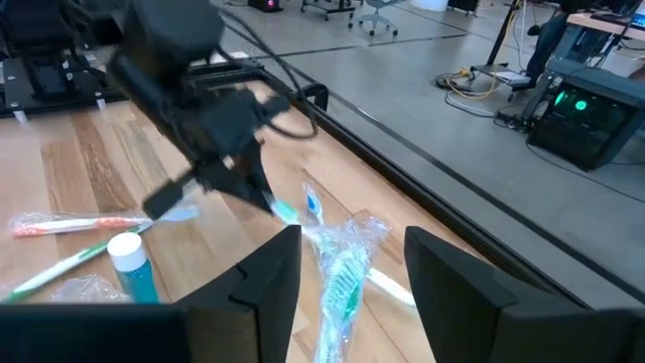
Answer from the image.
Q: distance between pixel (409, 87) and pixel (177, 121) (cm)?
309.4 cm.
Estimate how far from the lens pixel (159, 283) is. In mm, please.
317 mm.
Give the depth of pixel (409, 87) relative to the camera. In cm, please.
310.8 cm.
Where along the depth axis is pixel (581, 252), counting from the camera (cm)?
158.7 cm.
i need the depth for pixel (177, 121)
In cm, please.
29.2 cm.
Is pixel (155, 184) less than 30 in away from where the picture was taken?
Yes.
